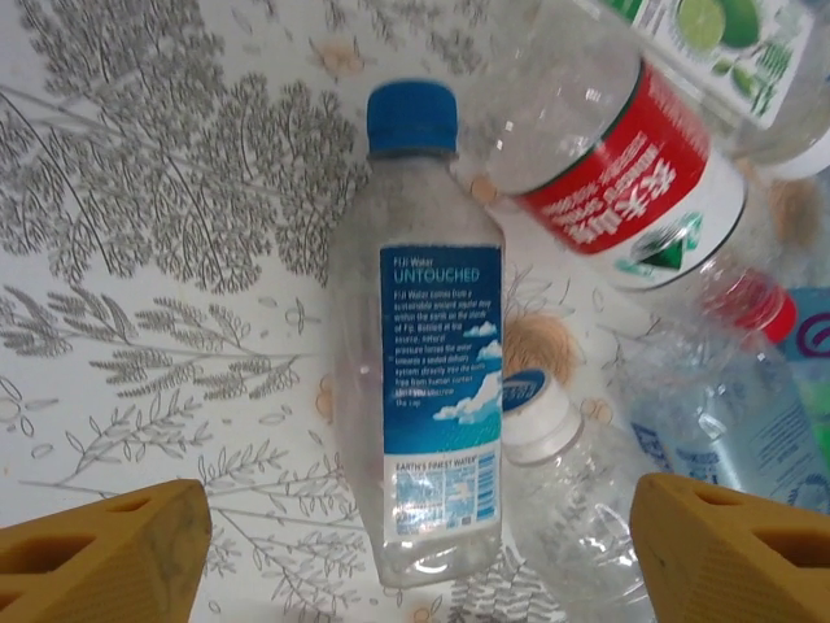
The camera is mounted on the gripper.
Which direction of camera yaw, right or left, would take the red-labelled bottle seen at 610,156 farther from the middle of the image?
Left
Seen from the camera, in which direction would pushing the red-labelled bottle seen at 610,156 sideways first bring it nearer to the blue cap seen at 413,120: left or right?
Left
